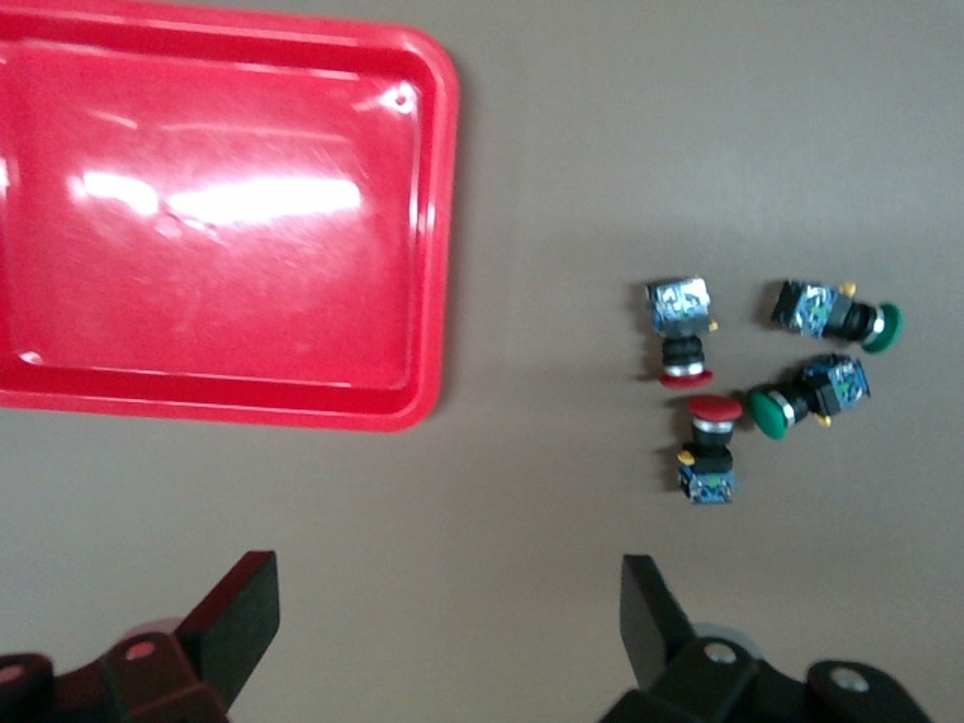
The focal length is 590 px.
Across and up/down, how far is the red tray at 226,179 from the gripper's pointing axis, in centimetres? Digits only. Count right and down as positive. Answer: (-16.9, -17.0)
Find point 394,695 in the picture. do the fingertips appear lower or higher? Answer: higher
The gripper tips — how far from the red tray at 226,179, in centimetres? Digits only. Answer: 34.7
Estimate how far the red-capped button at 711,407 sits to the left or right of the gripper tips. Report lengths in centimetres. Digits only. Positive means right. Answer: 17.6
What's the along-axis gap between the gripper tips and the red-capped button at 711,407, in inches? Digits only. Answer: 10.6
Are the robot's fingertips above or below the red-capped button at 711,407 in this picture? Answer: below
